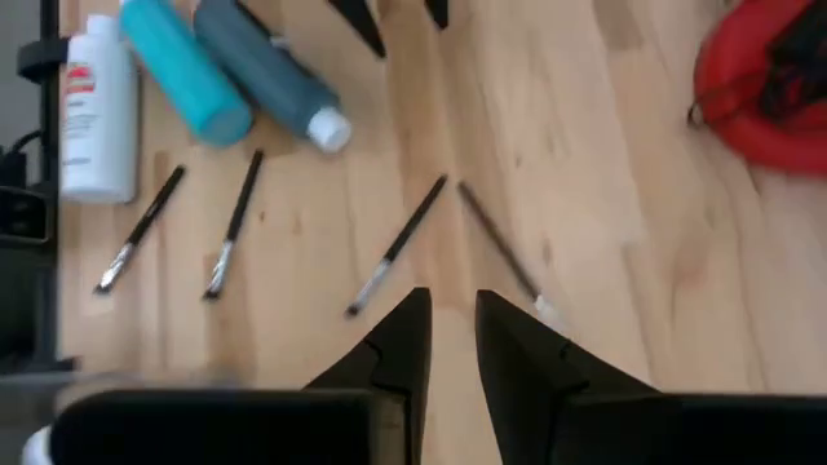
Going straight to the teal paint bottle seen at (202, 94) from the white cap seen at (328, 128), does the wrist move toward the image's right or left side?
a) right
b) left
b
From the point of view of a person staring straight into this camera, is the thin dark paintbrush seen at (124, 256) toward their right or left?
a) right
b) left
a
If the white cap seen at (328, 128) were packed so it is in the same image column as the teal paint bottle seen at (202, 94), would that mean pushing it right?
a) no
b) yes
a
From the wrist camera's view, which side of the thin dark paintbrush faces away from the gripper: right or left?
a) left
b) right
a
